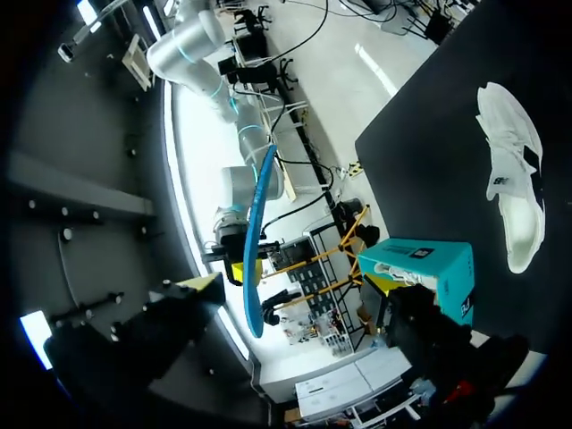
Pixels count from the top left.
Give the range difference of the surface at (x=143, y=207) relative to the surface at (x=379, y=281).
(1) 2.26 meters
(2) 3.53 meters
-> (1) 2.26 meters
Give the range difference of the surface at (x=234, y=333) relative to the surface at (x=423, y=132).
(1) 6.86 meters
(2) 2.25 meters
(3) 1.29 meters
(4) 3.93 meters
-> (2) 2.25 meters
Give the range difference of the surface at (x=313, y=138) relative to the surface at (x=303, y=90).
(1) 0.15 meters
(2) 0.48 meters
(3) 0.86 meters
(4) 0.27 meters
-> (2) 0.48 meters
